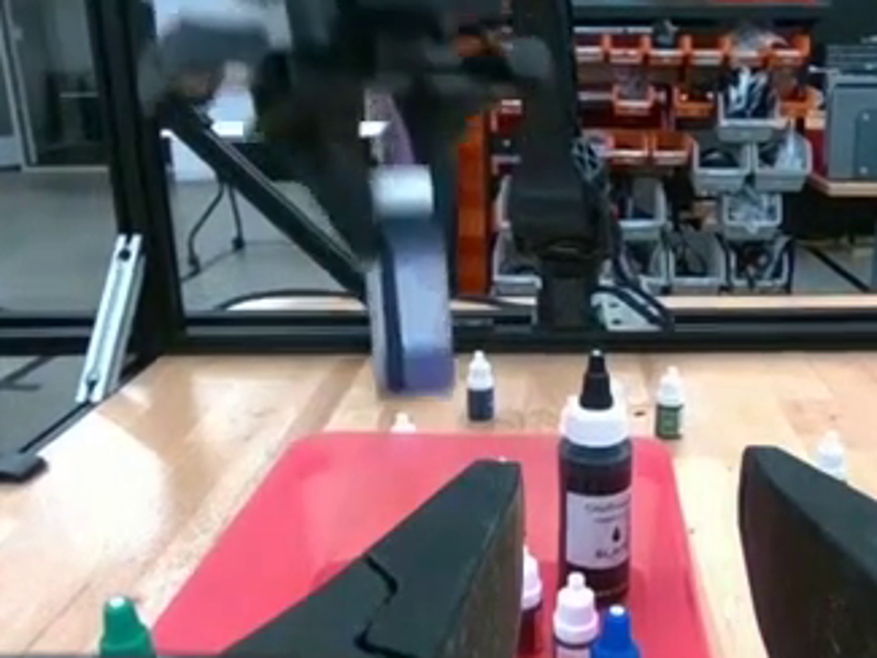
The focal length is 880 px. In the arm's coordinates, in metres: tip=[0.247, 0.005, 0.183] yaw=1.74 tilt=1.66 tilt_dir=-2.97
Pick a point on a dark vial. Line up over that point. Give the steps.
Dark vial: pixel (600, 489)
Going straight down, the gripper lands: below the image
Error right in the image ≈ 0.008 m
Error up in the image ≈ 0.216 m
Image right, in the arm's axes = (cos(yaw), sin(yaw)) = (cos(1.74), sin(1.74)) = (-0.168, 0.986)
Image up, in the arm's axes = (-sin(yaw), cos(yaw)) = (-0.986, -0.168)
Move = error right × image right + error up × image up = 0.008 × (-0.168, 0.986) + 0.216 × (-0.986, -0.168) = (-0.214, -0.028) m
Goal = tip + move = (0.247, 0.005) + (-0.214, -0.028) = (0.033, -0.023) m
Distance to move = √((-0.214)² + (-0.028)²) = 0.216 m
Lined up to begin with (within 0.02 m)? 0.216 ≥ 0.02, so no
